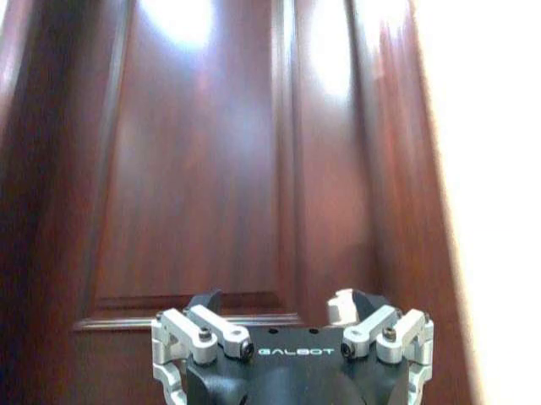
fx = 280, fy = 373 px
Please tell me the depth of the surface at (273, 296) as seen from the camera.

455 mm

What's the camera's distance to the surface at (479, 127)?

357 mm

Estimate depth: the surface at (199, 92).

596 mm

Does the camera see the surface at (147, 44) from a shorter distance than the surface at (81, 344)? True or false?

false

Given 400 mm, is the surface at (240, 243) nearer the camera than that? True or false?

false

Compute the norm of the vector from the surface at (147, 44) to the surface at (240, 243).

462 mm

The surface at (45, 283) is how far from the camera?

556 mm

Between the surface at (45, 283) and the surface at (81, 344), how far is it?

137 mm

